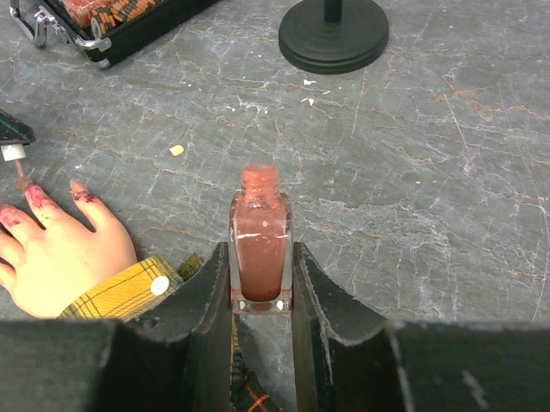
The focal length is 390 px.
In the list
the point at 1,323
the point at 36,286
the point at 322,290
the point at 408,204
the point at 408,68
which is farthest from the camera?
the point at 408,68

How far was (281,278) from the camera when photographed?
0.121 metres

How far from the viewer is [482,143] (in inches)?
12.26

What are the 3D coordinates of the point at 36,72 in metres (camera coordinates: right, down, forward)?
(-0.268, -0.151, 0.426)

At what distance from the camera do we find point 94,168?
347 mm

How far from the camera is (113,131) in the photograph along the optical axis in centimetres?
36.6

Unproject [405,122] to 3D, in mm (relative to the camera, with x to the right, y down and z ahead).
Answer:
(111, -72, 331)

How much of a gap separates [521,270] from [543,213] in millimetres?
50

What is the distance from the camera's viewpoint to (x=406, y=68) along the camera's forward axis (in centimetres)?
36.1

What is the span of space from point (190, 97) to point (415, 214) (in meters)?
0.237

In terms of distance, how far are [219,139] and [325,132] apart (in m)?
0.094

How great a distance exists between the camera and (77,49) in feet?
1.439

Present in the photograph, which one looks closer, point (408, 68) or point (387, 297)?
point (387, 297)

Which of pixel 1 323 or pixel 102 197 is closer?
pixel 1 323

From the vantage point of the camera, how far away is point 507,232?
27.3 cm

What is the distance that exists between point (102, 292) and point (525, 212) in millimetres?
295

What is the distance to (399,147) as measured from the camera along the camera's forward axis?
12.56 inches

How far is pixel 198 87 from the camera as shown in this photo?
15.04 inches

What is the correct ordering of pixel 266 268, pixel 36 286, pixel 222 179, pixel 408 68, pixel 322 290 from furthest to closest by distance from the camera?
pixel 408 68
pixel 222 179
pixel 36 286
pixel 266 268
pixel 322 290

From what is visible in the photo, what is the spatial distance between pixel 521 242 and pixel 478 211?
1.36 inches

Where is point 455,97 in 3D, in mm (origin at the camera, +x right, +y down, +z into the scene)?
(158, -95, 338)

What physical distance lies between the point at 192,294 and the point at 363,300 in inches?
7.52

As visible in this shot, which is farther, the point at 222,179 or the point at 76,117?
the point at 76,117
